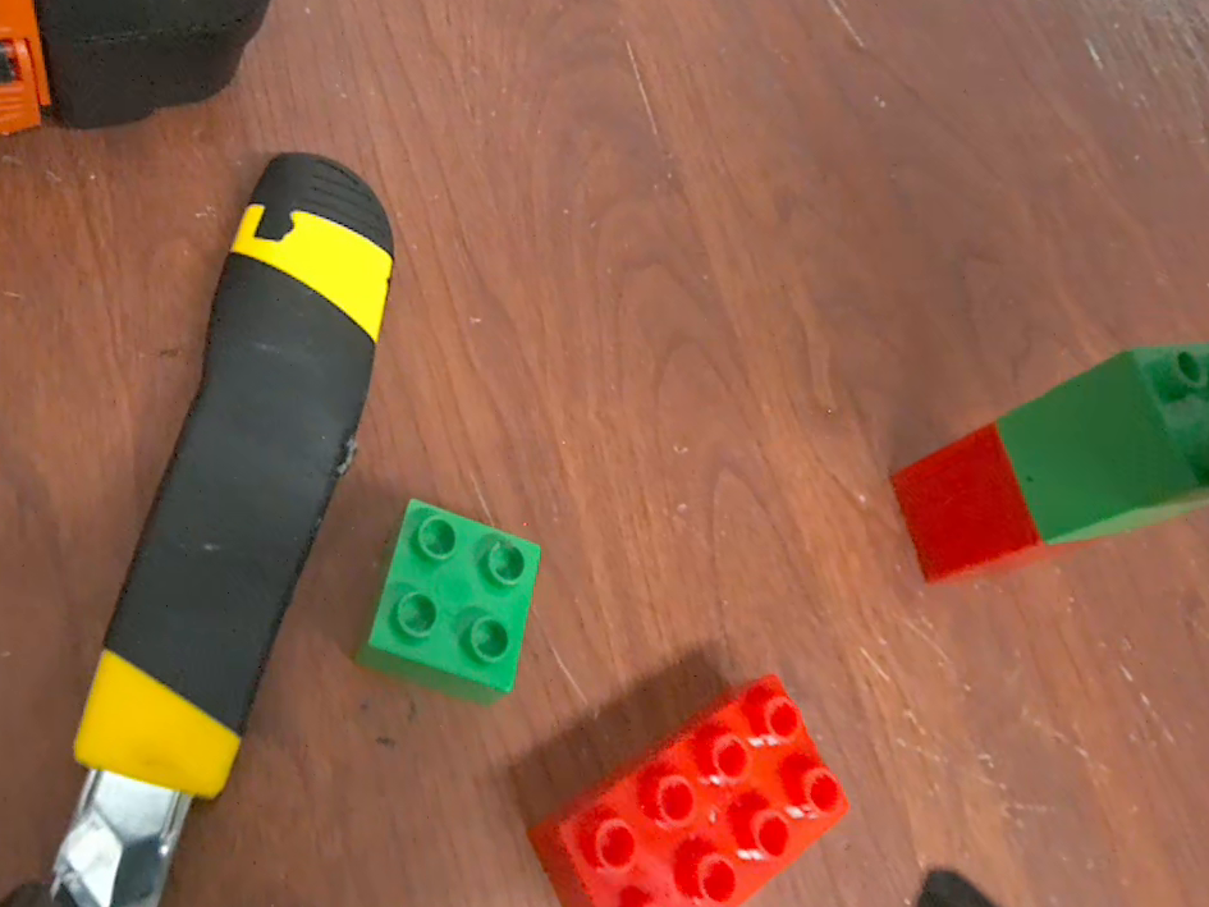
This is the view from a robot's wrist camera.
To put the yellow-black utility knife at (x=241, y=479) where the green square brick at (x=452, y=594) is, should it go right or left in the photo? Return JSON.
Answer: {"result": "right"}
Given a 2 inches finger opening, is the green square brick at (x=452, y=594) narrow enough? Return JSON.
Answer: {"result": true}
